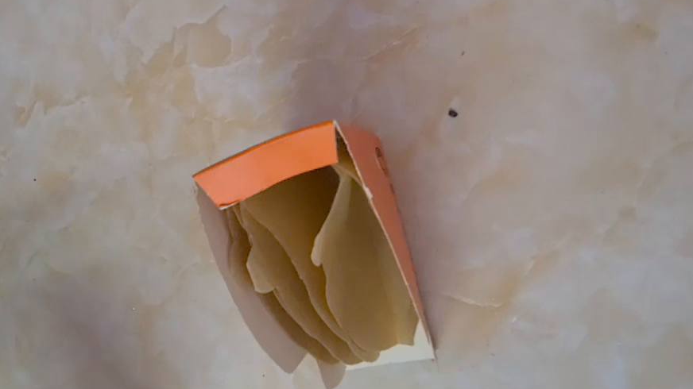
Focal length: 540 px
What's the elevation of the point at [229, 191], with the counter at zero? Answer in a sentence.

Measured up from the counter, the point at [229, 191] is at 11.4 centimeters.

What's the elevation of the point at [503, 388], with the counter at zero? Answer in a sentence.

The point at [503, 388] is 0.0 centimeters above the counter.

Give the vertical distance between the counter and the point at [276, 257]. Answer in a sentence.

Measured up from the counter, the point at [276, 257] is at 10.2 centimeters.

